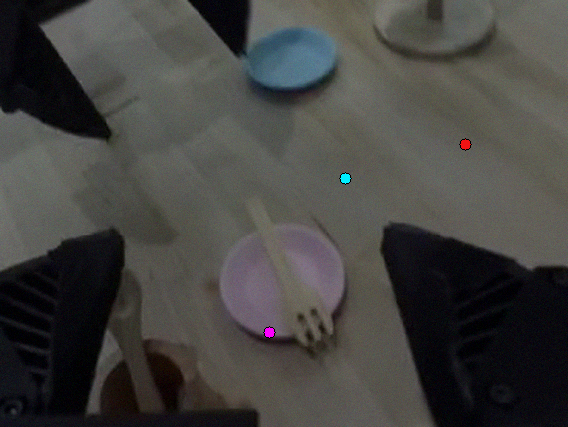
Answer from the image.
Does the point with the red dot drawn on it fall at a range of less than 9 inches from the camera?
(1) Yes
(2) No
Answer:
2
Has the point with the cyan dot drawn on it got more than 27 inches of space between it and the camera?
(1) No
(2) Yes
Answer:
1
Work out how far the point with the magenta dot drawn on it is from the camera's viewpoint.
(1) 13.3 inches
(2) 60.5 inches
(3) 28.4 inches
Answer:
1
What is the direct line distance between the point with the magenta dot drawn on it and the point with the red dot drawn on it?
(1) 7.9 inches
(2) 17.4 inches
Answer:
1
